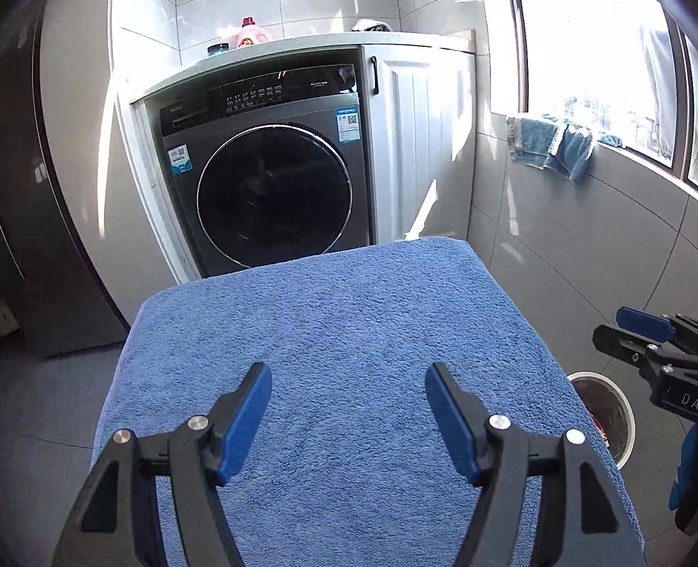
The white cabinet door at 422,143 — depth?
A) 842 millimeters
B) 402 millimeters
A) 842 millimeters
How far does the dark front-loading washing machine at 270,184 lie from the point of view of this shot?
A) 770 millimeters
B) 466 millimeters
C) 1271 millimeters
A) 770 millimeters
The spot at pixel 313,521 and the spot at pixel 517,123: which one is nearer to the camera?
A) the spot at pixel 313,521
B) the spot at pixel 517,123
A) the spot at pixel 313,521
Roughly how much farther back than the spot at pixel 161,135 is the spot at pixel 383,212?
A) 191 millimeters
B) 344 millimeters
B) 344 millimeters
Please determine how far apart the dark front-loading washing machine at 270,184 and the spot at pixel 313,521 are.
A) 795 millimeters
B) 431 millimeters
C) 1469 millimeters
A) 795 millimeters
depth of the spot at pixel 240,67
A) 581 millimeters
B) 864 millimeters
A) 581 millimeters
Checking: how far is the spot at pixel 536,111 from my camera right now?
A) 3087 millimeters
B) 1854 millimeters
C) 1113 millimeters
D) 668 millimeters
D) 668 millimeters
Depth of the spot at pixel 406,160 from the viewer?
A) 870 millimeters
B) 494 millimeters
A) 870 millimeters
